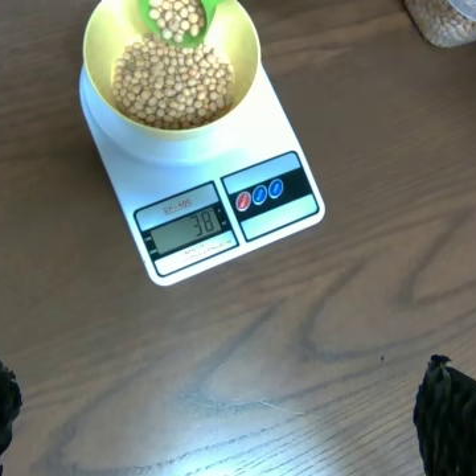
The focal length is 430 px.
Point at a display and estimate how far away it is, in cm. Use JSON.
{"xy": [198, 225], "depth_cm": 33.3}
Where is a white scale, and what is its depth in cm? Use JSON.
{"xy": [216, 191], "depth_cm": 33.6}
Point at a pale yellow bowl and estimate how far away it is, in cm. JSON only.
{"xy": [117, 27], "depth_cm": 30.6}
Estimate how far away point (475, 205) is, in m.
0.382
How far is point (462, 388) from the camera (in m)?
0.085
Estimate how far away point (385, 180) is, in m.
0.377
